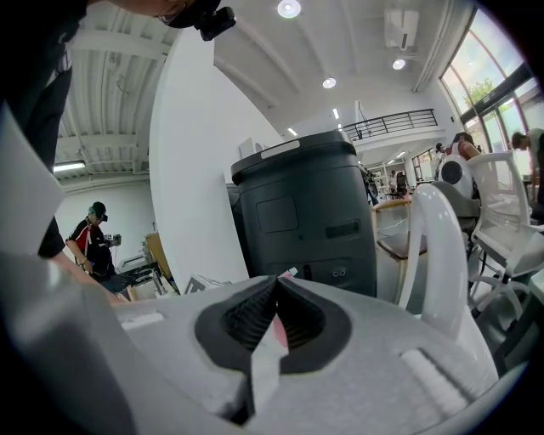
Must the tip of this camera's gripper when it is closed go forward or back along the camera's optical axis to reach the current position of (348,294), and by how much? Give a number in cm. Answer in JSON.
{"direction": "back", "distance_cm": 3.7}

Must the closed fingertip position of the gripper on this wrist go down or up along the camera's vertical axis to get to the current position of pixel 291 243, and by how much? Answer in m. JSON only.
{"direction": "down", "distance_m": 0.052}

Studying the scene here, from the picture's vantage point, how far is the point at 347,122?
4.530 m

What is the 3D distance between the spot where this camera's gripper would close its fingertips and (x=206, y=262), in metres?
0.365

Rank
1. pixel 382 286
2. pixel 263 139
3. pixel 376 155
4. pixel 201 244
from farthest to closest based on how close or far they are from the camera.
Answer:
pixel 376 155 → pixel 263 139 → pixel 382 286 → pixel 201 244

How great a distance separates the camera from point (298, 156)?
15.67 inches

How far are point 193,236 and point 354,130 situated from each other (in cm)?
625.5

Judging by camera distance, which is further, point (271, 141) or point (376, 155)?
point (376, 155)

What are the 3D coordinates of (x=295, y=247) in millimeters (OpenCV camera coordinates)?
(83, 121, 465)

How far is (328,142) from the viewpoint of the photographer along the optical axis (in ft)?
1.128

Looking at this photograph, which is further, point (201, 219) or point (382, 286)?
point (382, 286)

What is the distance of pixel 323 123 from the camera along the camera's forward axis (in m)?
4.764

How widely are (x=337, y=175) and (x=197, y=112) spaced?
0.594 meters

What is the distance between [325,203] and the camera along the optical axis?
41.5 cm

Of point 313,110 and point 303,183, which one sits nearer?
point 303,183

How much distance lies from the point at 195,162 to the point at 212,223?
222 millimetres

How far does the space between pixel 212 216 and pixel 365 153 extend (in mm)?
5837

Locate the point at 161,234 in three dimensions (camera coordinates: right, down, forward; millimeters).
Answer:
(-315, 53, 295)

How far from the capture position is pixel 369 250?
15.69 inches

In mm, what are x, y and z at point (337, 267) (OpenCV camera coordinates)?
(234, 190, 423)

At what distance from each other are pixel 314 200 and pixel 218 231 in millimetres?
356

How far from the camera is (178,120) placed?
33.0 centimetres

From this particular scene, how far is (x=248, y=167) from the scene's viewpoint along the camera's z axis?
1.453ft

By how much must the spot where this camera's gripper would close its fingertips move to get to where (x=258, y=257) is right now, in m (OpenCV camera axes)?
(-0.055, 0.130, 0.438)

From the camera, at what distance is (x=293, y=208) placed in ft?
1.472

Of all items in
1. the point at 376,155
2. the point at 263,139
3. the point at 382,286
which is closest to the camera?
the point at 382,286

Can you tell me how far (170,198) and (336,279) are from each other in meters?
0.619
